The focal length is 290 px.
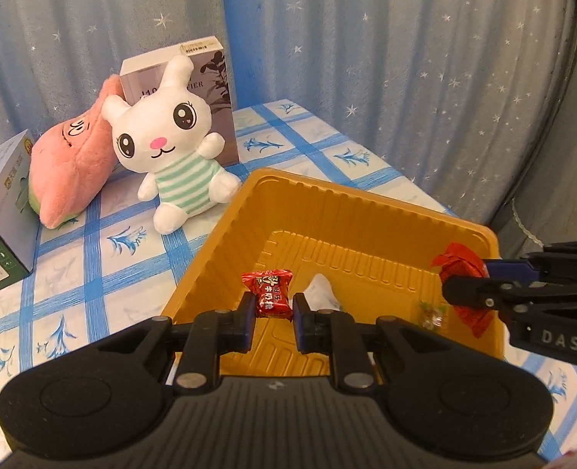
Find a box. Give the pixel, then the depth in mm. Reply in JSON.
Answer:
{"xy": [203, 71], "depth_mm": 301}

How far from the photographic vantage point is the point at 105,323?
24.8 centimetres

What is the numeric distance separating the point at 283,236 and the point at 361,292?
0.349 ft

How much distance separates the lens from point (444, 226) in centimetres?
25.6

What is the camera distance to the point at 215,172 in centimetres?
31.5

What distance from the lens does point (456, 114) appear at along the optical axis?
2.400 feet

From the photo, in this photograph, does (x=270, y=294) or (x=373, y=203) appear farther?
(x=373, y=203)

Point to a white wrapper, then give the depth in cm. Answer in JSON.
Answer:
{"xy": [321, 293], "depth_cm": 25.4}

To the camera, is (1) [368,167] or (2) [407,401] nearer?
(2) [407,401]

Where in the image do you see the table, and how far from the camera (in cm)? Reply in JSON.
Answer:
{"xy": [103, 278], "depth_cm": 28.5}

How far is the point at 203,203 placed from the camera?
0.325 meters

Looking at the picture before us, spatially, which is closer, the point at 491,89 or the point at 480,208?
the point at 491,89

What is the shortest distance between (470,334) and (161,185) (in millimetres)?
357

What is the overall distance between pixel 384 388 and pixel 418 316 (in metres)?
0.230

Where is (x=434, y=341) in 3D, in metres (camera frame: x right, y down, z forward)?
(0.046, 0.033, 0.076)

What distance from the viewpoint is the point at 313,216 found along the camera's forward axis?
0.994ft

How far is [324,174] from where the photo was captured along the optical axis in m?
0.400

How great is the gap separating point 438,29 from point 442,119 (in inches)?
11.73

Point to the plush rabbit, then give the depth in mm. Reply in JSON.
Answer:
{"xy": [172, 140], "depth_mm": 271}

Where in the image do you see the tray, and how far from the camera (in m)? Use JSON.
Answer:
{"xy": [222, 240], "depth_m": 0.243}

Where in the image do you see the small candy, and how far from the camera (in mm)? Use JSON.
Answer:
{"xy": [268, 293], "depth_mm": 152}

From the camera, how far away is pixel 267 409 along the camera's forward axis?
52mm

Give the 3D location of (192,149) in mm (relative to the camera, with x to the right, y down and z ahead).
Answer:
(-104, -93, 291)
